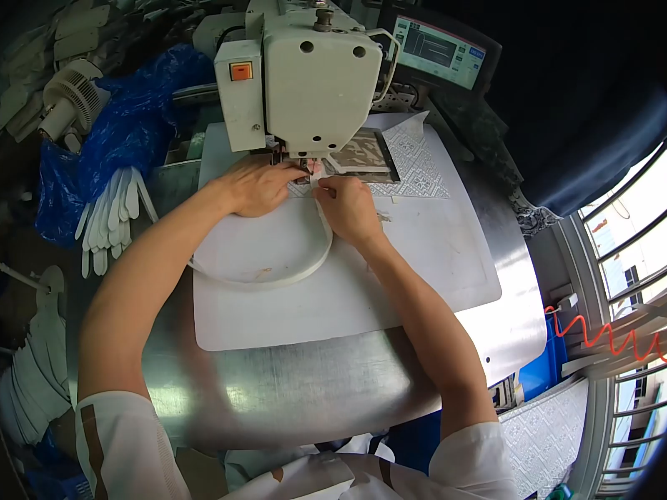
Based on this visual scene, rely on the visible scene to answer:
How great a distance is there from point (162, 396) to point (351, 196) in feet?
1.235

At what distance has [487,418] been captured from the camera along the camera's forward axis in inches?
8.41

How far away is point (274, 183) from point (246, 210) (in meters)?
0.057

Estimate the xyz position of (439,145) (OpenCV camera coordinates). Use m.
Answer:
(0.247, -0.241, 0.520)

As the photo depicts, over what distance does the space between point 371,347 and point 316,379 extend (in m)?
0.087

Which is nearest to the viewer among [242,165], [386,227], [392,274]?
[392,274]

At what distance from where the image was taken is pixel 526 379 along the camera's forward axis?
434 millimetres

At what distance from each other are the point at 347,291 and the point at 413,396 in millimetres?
186

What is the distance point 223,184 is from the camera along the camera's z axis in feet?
1.049

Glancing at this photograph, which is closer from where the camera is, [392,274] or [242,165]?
[392,274]

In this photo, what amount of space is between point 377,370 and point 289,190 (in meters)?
0.301

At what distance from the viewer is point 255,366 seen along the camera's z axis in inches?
11.67

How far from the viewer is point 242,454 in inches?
14.89

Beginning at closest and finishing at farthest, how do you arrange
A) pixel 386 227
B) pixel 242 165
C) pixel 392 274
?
1. pixel 392 274
2. pixel 242 165
3. pixel 386 227

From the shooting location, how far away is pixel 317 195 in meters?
0.377

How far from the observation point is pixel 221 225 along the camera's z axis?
0.351 m

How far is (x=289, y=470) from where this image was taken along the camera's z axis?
236mm

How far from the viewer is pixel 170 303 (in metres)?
0.318

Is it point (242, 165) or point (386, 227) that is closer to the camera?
point (242, 165)

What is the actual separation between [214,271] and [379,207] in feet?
0.904

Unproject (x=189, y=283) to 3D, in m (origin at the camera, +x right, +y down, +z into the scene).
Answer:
(-0.200, 0.046, 0.314)

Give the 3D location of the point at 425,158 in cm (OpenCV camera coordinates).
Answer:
(19.6, -19.3, 49.3)
